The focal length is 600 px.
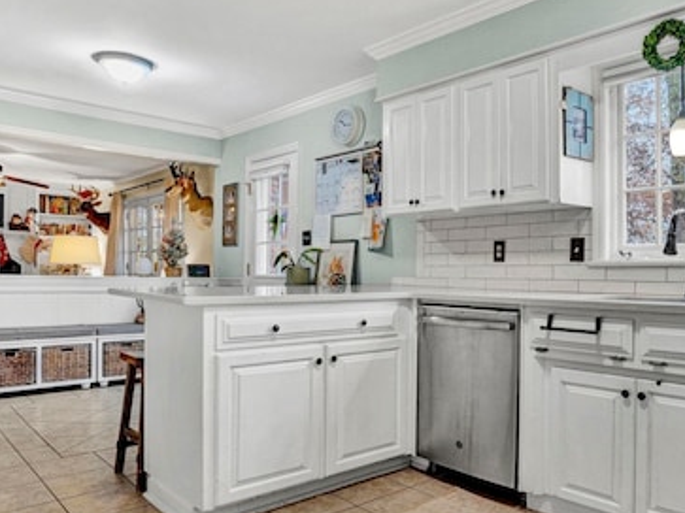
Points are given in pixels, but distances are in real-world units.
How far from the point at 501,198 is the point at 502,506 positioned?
5.01 ft

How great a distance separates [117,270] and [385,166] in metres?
6.70

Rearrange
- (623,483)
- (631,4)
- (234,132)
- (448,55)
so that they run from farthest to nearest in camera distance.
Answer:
(234,132) → (448,55) → (631,4) → (623,483)

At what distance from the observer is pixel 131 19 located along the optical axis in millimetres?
3842

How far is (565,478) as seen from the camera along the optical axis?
7.99 ft

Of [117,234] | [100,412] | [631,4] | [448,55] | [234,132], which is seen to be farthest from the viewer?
[117,234]

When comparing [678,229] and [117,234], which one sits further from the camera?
[117,234]

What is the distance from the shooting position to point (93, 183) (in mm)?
10386

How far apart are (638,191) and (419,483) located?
1.84 metres

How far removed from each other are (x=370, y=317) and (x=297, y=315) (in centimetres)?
46

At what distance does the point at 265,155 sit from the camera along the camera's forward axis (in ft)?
18.9

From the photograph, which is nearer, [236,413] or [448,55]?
[236,413]

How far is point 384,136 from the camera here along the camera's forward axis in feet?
12.7

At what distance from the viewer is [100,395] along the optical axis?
5262mm

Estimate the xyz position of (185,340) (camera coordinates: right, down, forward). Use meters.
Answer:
(-0.65, 0.36, 2.61)

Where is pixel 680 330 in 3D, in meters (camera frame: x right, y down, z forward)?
(1.25, 0.27, 2.09)

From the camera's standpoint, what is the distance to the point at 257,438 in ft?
8.55

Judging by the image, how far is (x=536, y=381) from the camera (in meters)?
2.58

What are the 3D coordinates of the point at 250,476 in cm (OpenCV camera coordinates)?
(-39, 94, 258)

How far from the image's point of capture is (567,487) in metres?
2.43

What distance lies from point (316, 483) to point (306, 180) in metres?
2.91

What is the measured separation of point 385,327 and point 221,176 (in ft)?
12.6

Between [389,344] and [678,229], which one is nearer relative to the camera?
[678,229]
